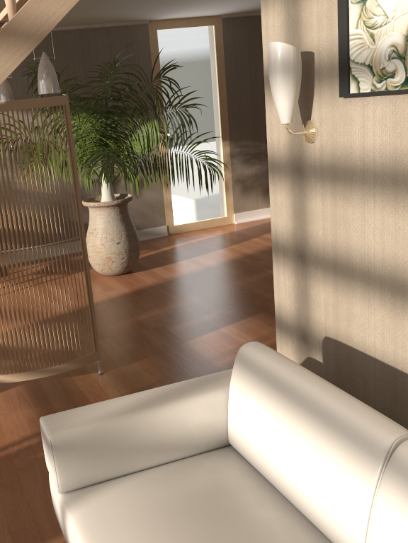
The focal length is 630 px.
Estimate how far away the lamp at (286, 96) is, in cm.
217.8
